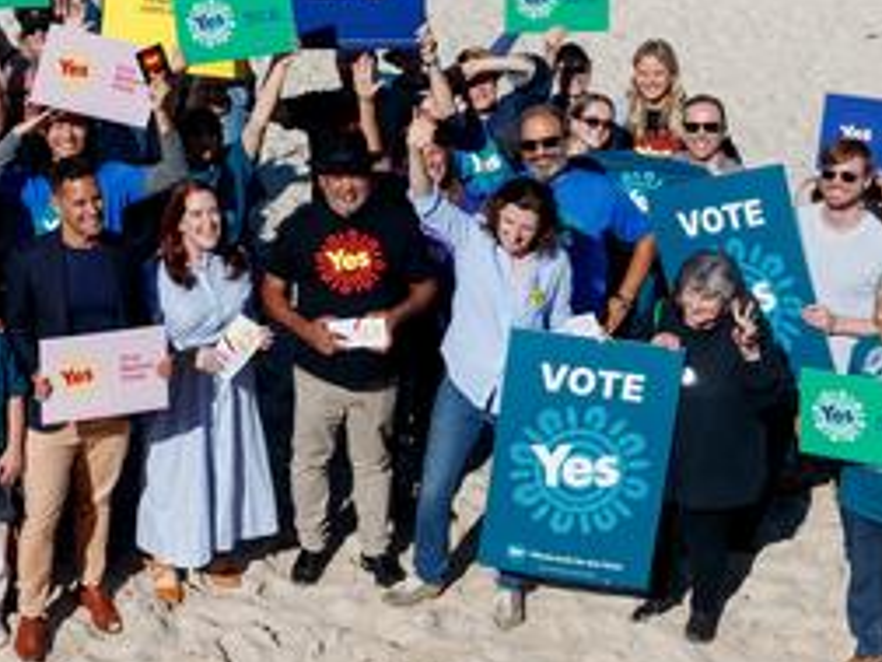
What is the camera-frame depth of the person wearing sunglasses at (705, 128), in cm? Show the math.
Opposite edges: (712, 94), (713, 172)
Physical size across the line of sight: about 36.5 cm
Size in the image = sqrt((713 - 712)^2 + (172 - 94)^2) = 78 px
Focal length: about 1800 px
Distance = focal length * physical size / size in the image = 1800 * 36.5 / 78 = 842.3 cm
